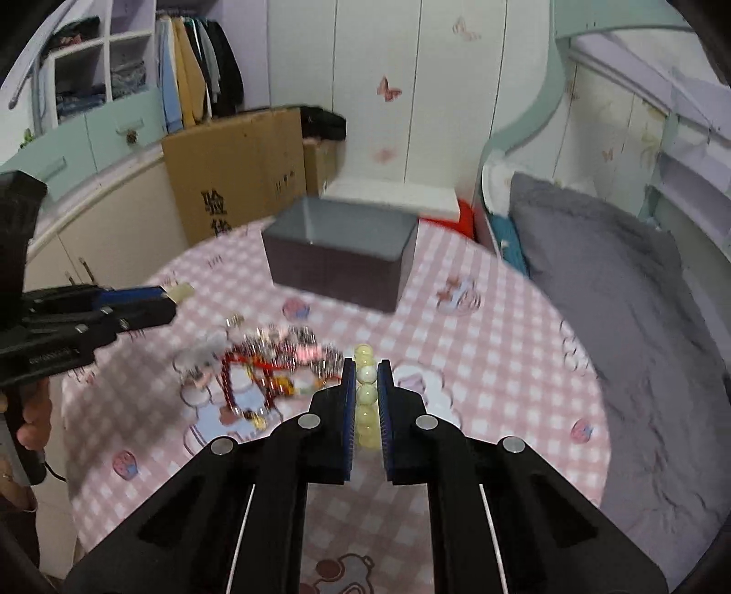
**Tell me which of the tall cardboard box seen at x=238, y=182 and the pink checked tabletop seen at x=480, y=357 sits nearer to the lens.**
pink checked tabletop

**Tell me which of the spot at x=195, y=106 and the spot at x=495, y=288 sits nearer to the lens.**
spot at x=495, y=288

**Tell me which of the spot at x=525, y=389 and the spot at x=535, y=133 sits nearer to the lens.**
spot at x=525, y=389

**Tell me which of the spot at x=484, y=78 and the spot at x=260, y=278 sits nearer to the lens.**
spot at x=260, y=278

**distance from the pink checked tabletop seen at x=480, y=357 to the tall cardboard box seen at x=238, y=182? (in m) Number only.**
0.852

